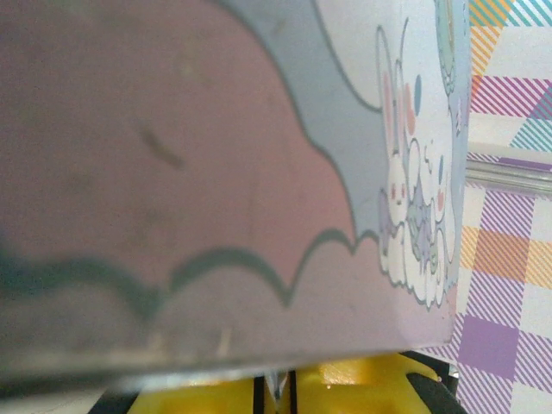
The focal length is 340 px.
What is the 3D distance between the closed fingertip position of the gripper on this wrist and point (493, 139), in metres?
0.69

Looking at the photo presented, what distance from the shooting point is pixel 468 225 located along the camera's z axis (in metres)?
0.69

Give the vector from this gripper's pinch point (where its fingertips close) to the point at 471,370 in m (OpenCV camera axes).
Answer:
(0.360, 0.257, 0.511)

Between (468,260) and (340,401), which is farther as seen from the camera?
(468,260)

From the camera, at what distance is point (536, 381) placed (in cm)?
57.4

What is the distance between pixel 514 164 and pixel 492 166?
3.8 centimetres

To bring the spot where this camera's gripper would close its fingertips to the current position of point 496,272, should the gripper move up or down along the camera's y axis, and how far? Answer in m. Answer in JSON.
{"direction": "down", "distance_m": 0.090}

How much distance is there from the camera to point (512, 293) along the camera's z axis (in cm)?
63.0

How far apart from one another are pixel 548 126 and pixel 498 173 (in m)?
0.15

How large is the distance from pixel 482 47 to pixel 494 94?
10.0 centimetres

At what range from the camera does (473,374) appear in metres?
0.60

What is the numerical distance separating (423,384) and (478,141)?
2.304ft

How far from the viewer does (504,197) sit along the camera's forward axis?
0.70 m

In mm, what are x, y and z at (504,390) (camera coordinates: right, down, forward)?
(405, 316, 581)

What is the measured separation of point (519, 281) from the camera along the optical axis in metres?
0.63

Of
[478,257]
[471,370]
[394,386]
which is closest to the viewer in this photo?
[394,386]

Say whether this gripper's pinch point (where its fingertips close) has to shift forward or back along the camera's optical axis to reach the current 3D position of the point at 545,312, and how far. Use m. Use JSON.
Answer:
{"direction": "forward", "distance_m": 0.513}

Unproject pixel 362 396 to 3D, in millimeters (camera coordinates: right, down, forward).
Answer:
(16, 34, 60)

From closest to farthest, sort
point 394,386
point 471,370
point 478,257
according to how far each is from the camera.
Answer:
point 394,386, point 471,370, point 478,257

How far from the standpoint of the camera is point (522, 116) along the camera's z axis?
0.55 metres

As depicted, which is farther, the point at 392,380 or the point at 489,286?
the point at 489,286

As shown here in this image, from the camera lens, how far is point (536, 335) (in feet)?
1.96

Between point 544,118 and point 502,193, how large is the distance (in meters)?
0.20

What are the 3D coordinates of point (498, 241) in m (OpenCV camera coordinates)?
(0.454, 0.066, 0.670)

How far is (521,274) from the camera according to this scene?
0.64 metres

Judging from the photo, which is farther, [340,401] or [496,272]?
[496,272]

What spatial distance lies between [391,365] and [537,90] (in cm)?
60.5
